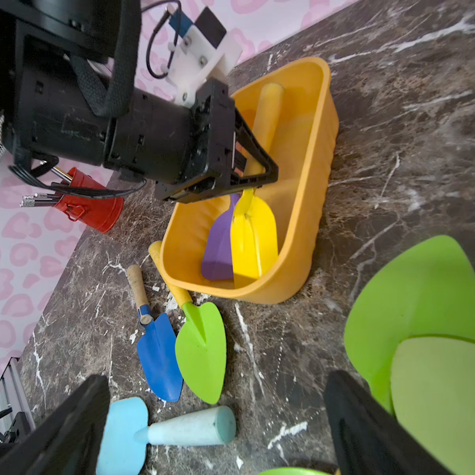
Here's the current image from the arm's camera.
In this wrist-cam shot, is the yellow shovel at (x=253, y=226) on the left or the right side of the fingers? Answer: Right.
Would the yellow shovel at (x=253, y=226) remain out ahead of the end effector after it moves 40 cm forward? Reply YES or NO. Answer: NO.
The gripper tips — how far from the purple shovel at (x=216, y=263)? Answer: 21.6 cm.
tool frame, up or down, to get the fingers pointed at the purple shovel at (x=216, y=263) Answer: Down.
